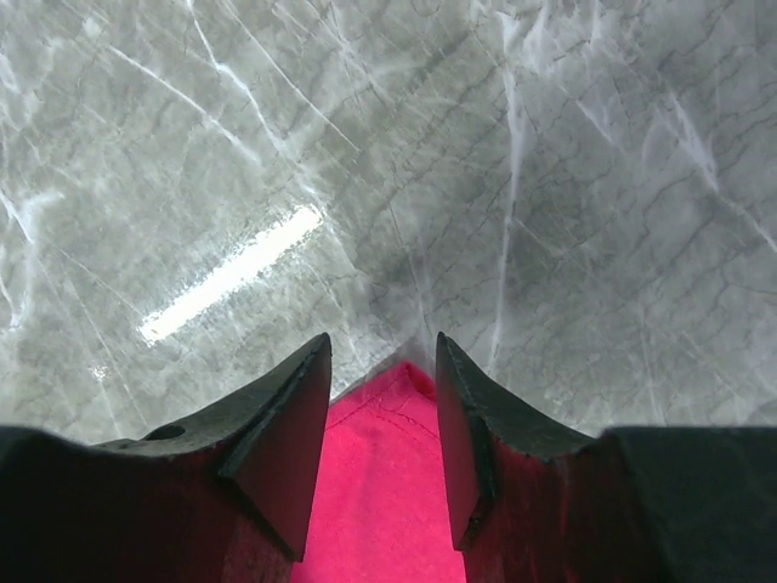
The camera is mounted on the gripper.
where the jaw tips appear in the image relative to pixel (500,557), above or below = above
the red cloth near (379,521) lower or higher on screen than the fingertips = lower
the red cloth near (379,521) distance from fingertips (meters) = 0.09
